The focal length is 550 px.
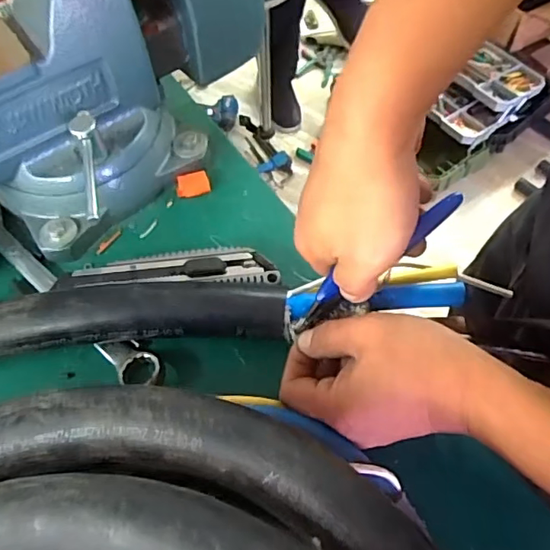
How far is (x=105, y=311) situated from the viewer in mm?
365

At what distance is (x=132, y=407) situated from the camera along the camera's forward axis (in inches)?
10.89

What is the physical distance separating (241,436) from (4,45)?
12.18 inches

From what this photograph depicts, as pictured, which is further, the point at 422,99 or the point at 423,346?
the point at 423,346

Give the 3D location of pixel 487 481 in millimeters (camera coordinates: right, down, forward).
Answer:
(130, 126, 333)

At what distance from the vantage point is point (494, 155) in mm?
1573

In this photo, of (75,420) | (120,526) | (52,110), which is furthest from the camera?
(52,110)

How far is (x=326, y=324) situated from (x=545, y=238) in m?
0.16

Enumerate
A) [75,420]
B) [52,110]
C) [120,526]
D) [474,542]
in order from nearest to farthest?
[120,526] → [75,420] → [474,542] → [52,110]

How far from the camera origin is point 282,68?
5.515ft

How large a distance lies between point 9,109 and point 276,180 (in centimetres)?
124.0

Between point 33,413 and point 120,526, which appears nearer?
point 120,526

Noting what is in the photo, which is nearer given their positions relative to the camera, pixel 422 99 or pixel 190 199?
pixel 422 99

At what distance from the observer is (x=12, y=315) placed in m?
0.36

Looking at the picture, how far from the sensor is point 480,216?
146.6cm

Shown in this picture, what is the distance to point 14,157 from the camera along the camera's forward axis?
1.335 feet

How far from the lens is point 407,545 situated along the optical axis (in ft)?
0.73

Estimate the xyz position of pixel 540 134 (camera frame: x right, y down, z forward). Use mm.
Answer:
(788, -417, 1618)

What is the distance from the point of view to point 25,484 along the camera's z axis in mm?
264

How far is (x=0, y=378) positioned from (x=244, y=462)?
0.23 metres

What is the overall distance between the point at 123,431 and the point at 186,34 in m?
0.31

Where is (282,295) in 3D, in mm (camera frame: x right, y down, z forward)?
(5, 14, 374)
